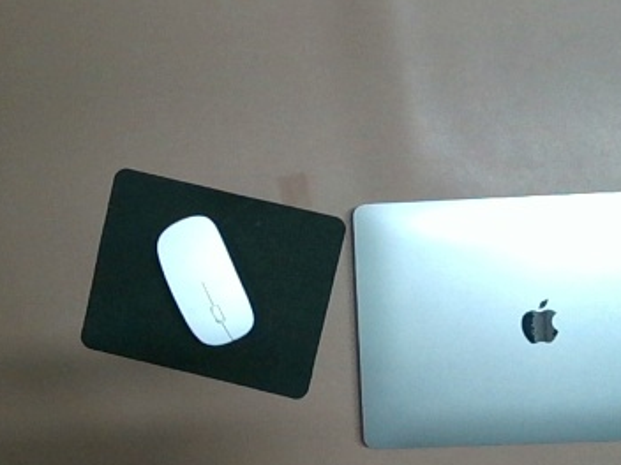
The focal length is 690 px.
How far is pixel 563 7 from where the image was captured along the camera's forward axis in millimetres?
578

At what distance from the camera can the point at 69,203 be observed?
24.03 inches

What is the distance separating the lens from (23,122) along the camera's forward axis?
614 mm

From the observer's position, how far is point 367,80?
1.937 ft

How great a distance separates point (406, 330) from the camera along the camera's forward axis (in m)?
0.578

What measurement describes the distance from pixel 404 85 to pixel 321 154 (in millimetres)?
91

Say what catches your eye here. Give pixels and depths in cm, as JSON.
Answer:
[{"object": "laptop", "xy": [538, 316], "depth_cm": 56.8}]

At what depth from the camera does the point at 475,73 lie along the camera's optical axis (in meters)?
0.583

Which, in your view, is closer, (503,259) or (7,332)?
(503,259)

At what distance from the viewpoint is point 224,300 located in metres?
0.579

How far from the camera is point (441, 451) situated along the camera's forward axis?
1.903ft

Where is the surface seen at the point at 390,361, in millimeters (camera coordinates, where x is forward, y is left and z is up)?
(579, -69, -112)

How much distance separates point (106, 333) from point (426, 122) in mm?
334

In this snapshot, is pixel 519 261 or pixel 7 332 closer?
pixel 519 261

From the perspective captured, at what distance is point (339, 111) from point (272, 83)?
62 millimetres

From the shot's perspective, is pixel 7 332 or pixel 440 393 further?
pixel 7 332

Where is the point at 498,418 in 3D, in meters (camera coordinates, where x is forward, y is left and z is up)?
(0.570, -0.161, -0.160)

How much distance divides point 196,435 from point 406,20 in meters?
0.403
